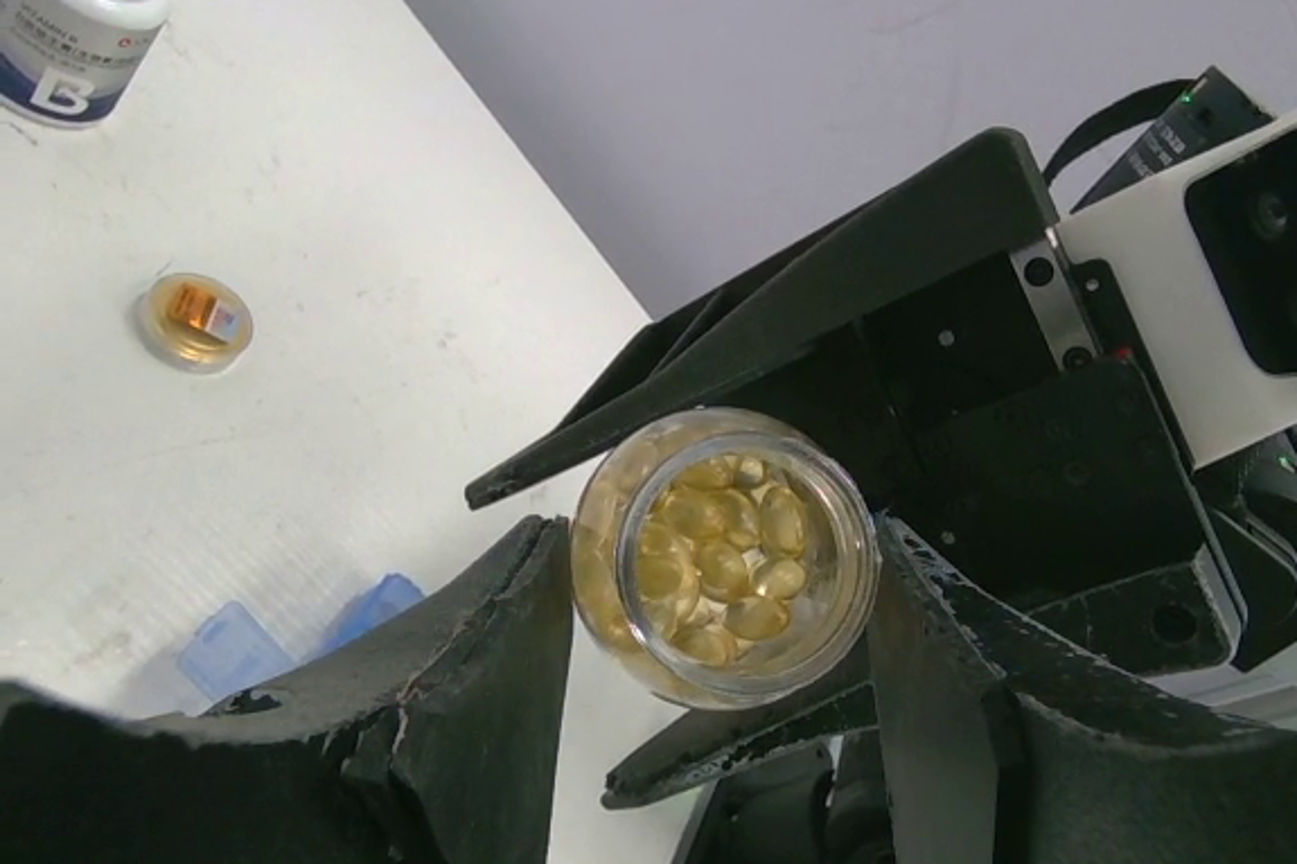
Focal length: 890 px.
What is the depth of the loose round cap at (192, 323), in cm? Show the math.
True size ~ 3.6 cm
Endpoints: (166, 356), (223, 287)
Size in the image = sqrt((223 - 166)**2 + (356 - 287)**2) = 89 px
Depth = focal length * true size / size in the image = 890 * 3.6 / 89 = 36.0 cm
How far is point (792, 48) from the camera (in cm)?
56.6
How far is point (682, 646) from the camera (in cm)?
11.9
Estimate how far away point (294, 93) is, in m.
0.46
